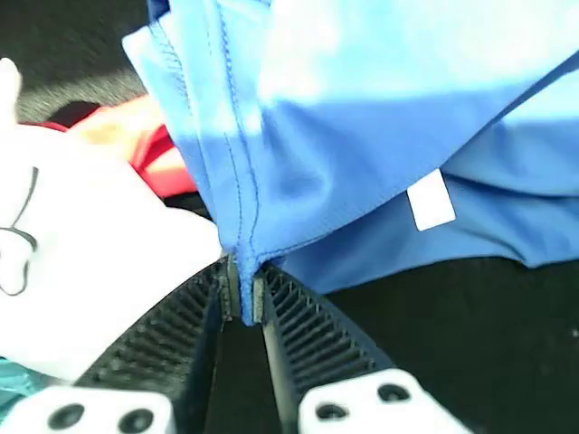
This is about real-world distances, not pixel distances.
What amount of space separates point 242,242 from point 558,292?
0.19m

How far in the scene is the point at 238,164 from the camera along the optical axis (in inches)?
5.37

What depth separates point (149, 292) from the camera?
192 mm

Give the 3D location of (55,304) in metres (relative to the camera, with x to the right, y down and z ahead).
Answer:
(-0.103, 0.043, 0.190)

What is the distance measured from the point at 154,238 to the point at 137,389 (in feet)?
0.40

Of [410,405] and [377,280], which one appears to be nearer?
[410,405]

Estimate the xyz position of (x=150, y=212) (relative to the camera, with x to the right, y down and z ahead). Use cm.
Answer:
(-6.1, 0.1, 19.5)

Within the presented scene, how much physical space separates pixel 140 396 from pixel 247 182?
77 mm

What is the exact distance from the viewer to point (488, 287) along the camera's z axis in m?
0.23

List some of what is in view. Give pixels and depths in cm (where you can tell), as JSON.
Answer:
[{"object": "red garment", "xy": [149, 146], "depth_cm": 20.2}, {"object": "blue shirt", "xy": [362, 136]}]

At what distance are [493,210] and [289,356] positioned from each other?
15.4 cm

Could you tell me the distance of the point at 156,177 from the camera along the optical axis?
8.06 inches

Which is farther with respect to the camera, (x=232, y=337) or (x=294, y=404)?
(x=232, y=337)

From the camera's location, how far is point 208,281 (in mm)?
120

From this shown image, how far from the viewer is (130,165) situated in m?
0.20

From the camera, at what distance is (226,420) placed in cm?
26.3

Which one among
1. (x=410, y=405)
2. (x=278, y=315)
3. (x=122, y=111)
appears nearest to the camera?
(x=410, y=405)

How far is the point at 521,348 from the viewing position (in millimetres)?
239
